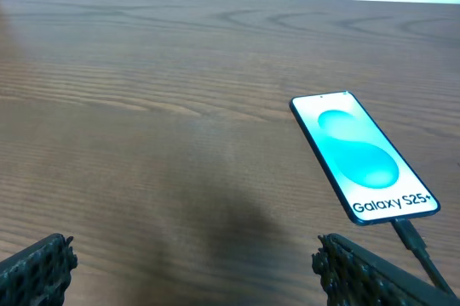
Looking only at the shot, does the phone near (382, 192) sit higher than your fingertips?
Yes.
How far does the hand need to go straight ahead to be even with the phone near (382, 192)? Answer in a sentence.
The forward distance from the fingertips along the gripper's pointing direction to the phone near (382, 192) is 5.0 inches.
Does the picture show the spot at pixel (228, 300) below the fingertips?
Yes.
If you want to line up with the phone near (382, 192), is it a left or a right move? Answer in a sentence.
From the hand's current position, the phone near (382, 192) is to the right.
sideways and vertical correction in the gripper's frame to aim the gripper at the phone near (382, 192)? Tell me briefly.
Go 6.5 inches right and 2.4 inches down.
